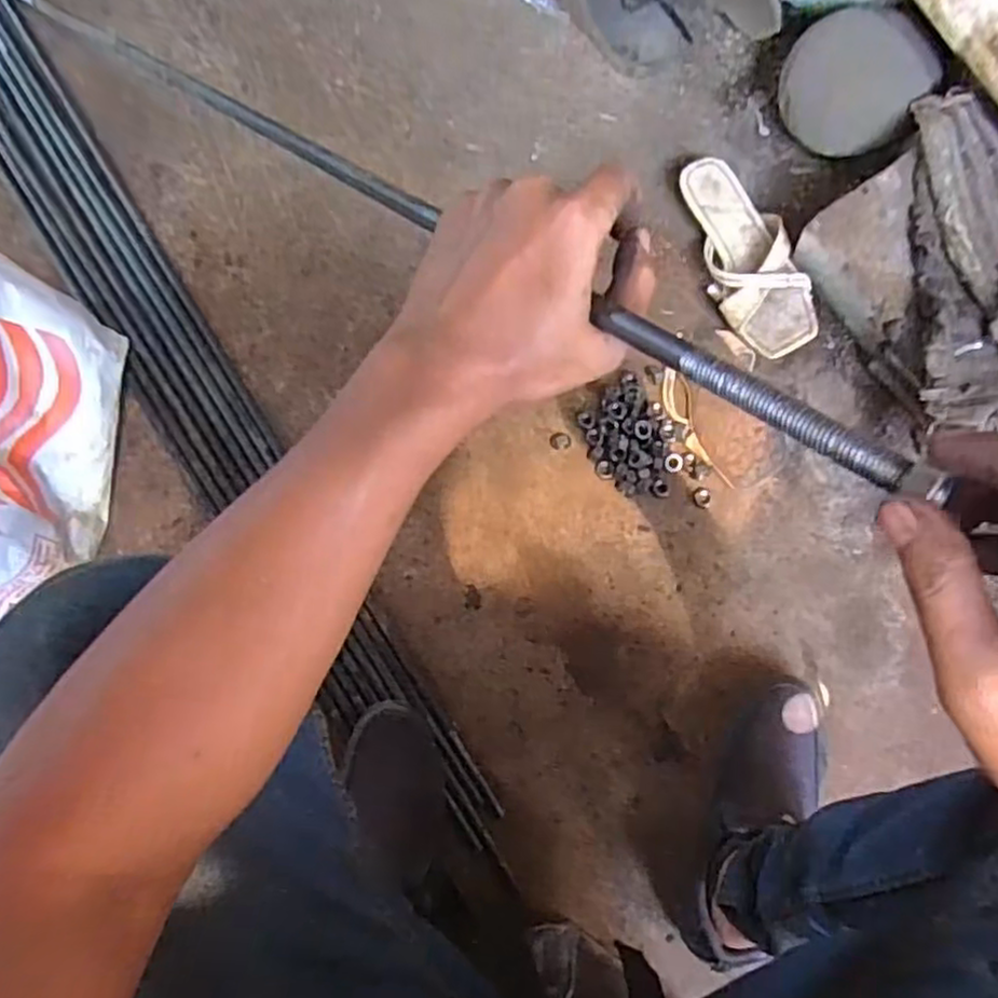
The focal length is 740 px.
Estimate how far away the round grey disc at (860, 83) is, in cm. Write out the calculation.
Endpoints: (778, 81), (941, 81)
True size ≈ 18.0 cm
Size in pixels = 941 - 778 = 163 px
Distance = focal length × true size / size in pixels = 740 × 18.0 / 163 = 81.7 cm
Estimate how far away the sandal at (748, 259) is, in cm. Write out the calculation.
Endpoints: (698, 158), (790, 354)
True size ≈ 23.9 cm
Size in pixels = √((790 - 698)² + (354 - 158)²) = 217 px
Distance = focal length × true size / size in pixels = 740 × 23.9 / 217 = 81.5 cm
